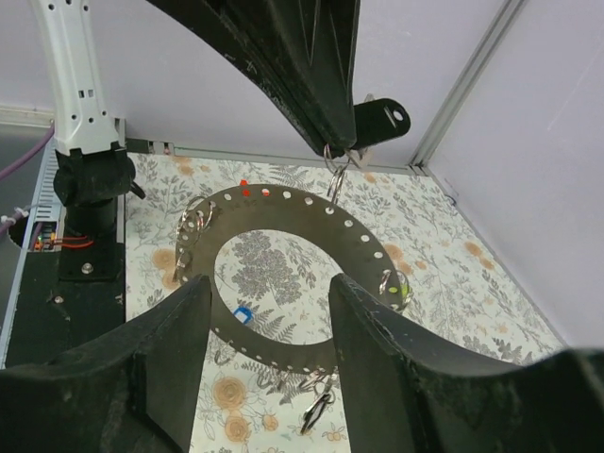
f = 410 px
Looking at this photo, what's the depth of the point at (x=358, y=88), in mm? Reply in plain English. About 898 millimeters.
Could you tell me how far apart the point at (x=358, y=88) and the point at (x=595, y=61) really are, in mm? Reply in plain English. About 411 millimeters, straight-line.
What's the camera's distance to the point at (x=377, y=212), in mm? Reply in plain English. The point at (x=377, y=212) sits about 835 millimeters away.
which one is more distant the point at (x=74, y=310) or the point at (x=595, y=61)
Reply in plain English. The point at (x=595, y=61) is the more distant one.
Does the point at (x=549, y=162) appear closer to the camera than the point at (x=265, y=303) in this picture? No.
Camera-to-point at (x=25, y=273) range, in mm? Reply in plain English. It's 485 millimeters away.
